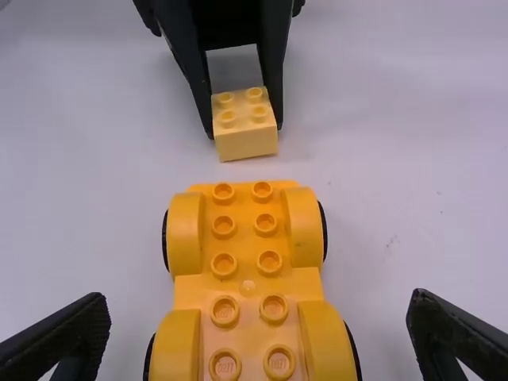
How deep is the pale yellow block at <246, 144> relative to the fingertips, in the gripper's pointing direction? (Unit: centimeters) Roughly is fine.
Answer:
9 cm.
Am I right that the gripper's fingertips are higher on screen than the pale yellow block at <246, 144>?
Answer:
No.
